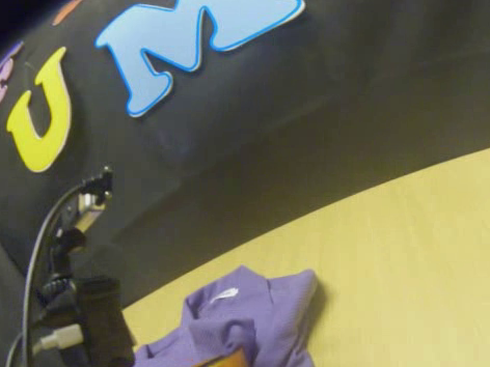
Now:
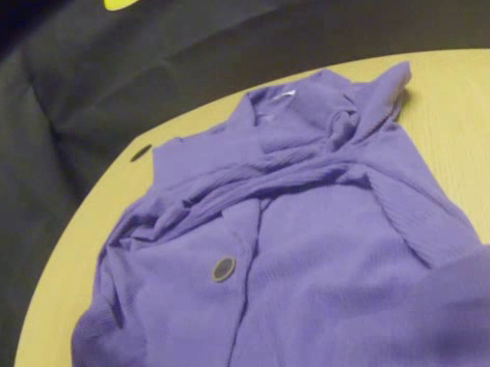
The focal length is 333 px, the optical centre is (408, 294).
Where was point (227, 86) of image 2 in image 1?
[176, 265]
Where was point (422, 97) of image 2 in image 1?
[333, 296]
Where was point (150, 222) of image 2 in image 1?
out of view
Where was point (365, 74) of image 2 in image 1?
[284, 251]
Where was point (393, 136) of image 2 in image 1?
out of view
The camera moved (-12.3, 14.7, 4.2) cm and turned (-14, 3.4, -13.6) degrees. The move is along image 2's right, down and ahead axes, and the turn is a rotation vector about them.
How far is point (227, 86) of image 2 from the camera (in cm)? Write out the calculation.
Match in image 1: (176, 265)
Lens distortion: too large to triangulate
Depth: about 47.2 cm
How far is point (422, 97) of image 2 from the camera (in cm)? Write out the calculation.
Match in image 1: (333, 296)
Lens distortion: too large to triangulate
Depth: about 33.6 cm
